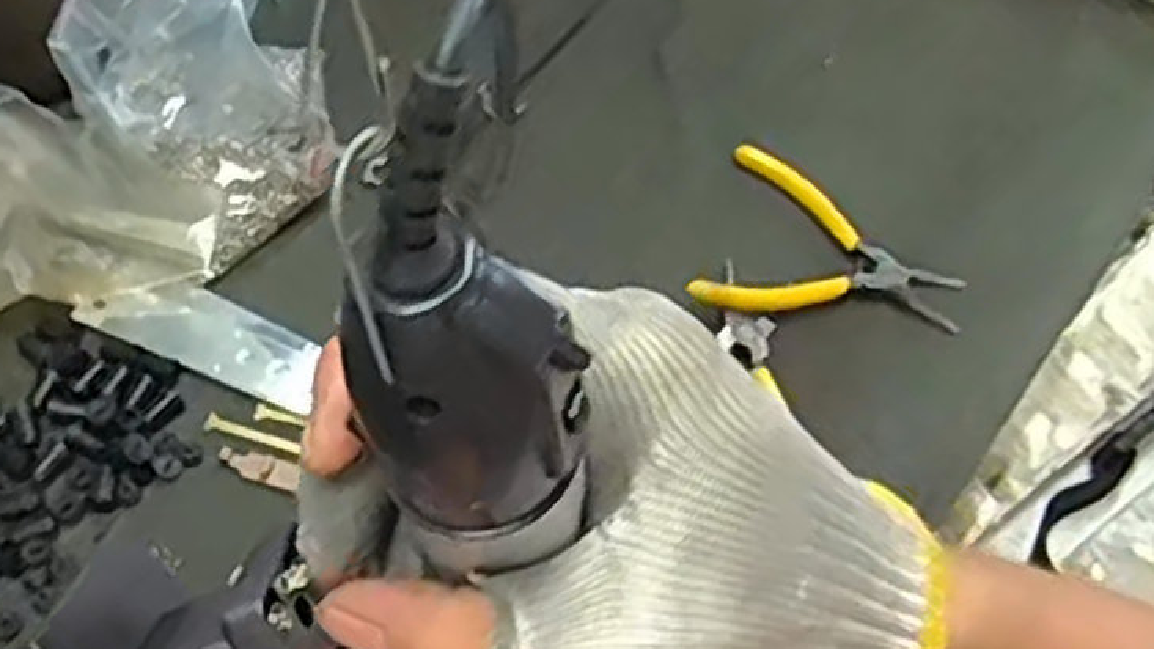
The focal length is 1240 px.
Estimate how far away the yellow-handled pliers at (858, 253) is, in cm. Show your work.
Edges: (735, 148), (956, 328)
Actual size parallel to the image plane ≈ 14.4 cm
Size in pixels = √((956 - 735)² + (328 - 148)²) = 285 px
Depth = focal length × actual size / size in pixels = 1240 × 14.4 / 285 = 62.7 cm
